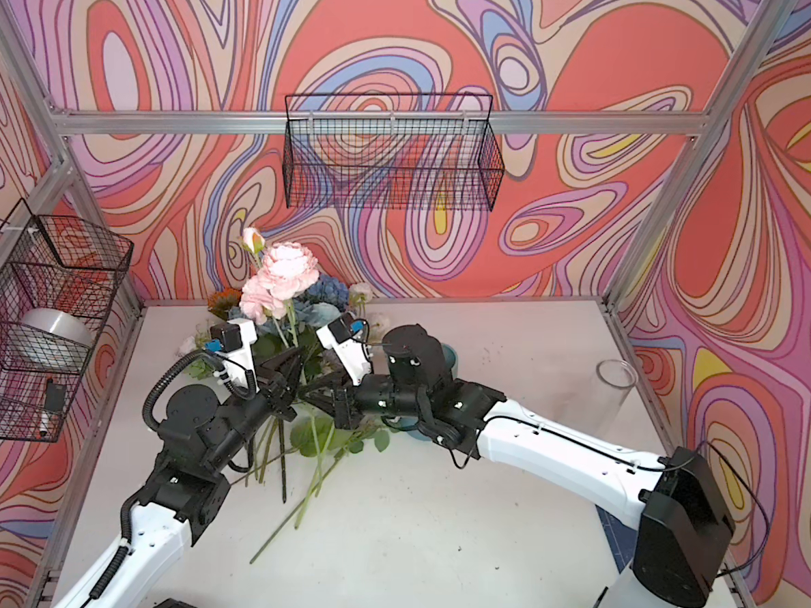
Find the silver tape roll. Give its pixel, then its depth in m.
(63, 340), 0.711 m
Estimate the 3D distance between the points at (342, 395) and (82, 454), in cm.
67.1
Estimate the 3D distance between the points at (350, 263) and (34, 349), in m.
0.696
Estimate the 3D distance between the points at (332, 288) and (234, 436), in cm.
59.3
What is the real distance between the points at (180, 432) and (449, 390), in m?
0.325
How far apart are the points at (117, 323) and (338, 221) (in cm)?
59.0
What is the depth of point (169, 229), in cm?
112.4
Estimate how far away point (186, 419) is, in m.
0.541
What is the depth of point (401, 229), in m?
1.149
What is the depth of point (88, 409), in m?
1.061
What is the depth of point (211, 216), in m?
1.103
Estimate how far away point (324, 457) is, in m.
0.927
